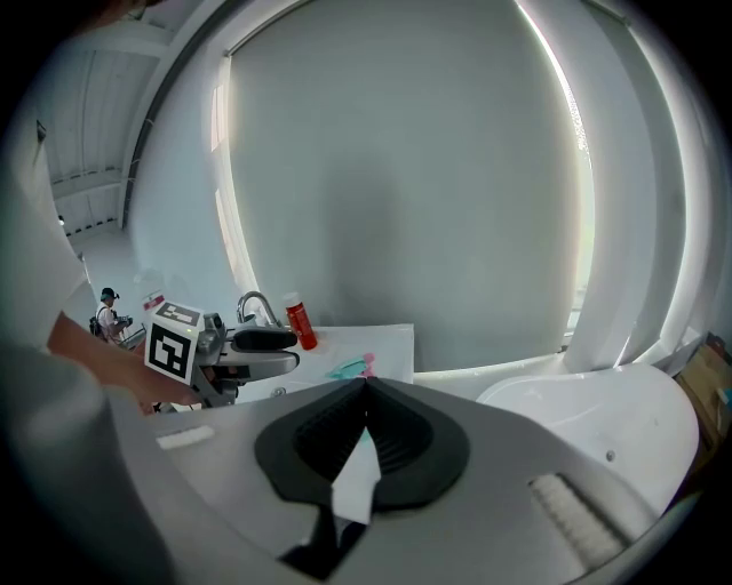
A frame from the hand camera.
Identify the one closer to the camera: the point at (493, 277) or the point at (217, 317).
the point at (217, 317)
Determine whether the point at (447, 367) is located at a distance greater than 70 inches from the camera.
nope
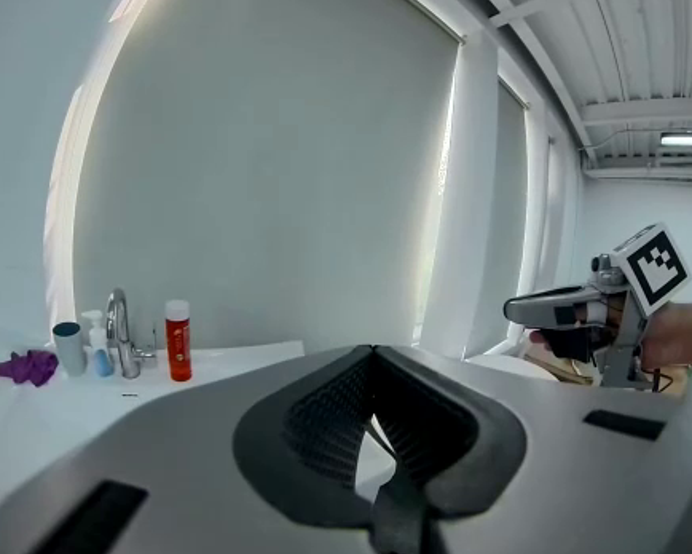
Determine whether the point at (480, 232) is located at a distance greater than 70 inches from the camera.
nope
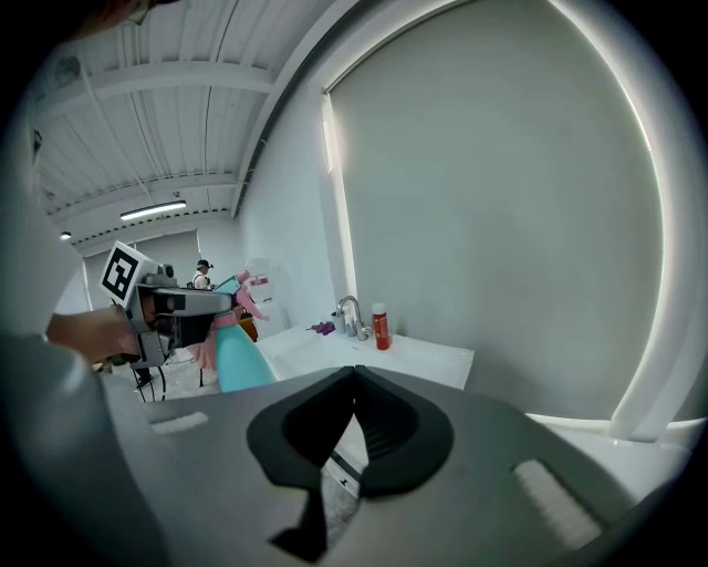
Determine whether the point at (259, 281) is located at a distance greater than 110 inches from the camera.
nope
